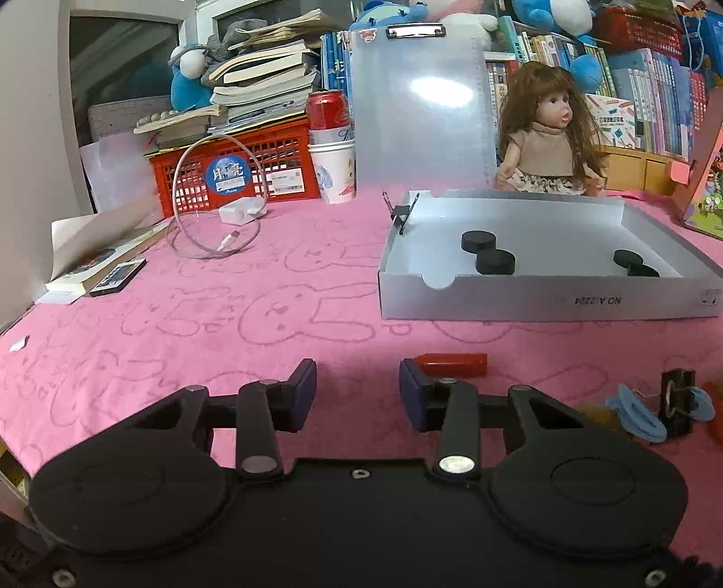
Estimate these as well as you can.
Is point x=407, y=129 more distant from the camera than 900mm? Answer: no
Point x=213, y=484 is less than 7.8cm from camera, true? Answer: yes
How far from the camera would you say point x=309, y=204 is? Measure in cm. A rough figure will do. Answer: approx. 55cm
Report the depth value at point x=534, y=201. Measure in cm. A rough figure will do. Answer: approx. 37cm
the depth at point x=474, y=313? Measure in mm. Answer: approx. 208mm
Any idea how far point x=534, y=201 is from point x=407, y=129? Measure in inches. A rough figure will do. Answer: approx. 9in
